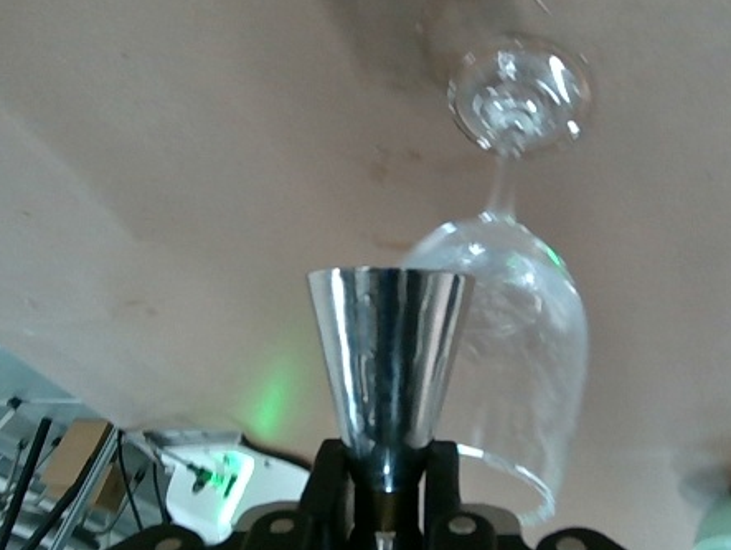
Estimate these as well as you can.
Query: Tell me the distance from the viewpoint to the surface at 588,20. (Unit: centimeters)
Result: Around 26.5 cm
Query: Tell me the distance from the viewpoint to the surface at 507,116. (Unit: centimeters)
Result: Around 30.8 cm
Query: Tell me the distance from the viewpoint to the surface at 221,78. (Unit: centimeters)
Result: Around 34.6 cm
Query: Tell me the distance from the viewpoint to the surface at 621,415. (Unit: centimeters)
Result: Around 52.2 cm
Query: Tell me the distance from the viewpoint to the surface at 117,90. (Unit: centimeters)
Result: Around 37.3 cm
